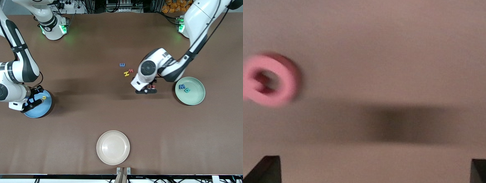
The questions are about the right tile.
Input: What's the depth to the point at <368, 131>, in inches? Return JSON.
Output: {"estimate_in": 8.2}
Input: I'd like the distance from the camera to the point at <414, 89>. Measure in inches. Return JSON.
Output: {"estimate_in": 7.5}
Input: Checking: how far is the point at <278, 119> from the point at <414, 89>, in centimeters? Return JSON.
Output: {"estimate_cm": 9.0}
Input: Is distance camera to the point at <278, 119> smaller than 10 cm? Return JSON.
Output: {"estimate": false}
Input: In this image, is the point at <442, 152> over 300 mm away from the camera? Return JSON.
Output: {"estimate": false}
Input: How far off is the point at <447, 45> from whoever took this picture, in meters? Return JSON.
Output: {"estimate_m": 0.175}
